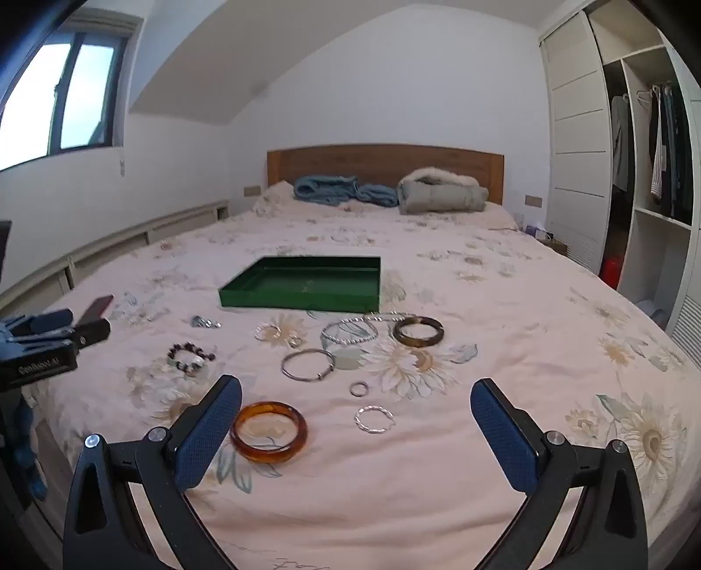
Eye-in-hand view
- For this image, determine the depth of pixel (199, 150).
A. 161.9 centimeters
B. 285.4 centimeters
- A
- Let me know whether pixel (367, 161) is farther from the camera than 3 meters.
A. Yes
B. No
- B
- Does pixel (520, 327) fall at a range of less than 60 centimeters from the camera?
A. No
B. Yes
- B
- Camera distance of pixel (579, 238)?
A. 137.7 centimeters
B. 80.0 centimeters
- A
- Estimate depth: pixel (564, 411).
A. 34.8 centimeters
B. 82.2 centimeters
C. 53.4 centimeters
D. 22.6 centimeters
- D
